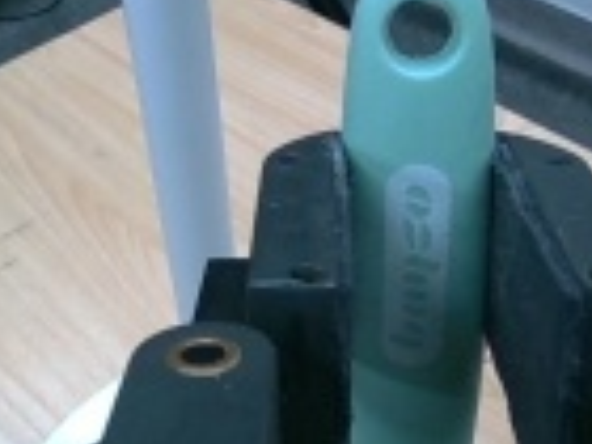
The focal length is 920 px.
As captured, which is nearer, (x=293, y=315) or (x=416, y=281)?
(x=293, y=315)

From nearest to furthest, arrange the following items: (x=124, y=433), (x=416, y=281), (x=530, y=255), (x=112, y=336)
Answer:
(x=124, y=433)
(x=530, y=255)
(x=416, y=281)
(x=112, y=336)

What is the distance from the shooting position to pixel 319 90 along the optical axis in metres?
0.61

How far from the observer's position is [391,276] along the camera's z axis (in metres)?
0.11

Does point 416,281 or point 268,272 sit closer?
point 268,272

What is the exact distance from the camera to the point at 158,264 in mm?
507

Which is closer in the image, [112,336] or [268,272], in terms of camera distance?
[268,272]

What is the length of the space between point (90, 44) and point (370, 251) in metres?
0.59

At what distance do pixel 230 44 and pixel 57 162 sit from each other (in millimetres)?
160

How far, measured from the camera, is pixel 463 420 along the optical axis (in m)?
0.12

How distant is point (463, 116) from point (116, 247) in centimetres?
43.7

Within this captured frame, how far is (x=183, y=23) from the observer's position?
7.35 inches

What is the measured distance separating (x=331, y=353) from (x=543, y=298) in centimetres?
2.0

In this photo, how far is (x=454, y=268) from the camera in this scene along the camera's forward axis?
106 millimetres

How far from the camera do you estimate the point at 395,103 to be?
0.313 ft

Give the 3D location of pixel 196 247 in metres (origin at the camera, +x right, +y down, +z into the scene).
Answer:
(-0.026, 0.006, 0.241)

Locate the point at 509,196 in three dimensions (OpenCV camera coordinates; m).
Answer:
(0.022, -0.003, 0.093)

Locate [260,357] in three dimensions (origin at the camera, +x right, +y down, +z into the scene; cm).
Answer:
(-0.3, 1.0, 7.1)

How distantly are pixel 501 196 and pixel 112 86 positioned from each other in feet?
1.81

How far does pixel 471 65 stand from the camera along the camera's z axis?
0.308 feet

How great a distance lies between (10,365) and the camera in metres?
0.46

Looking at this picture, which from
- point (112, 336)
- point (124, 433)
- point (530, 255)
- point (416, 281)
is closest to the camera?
point (124, 433)
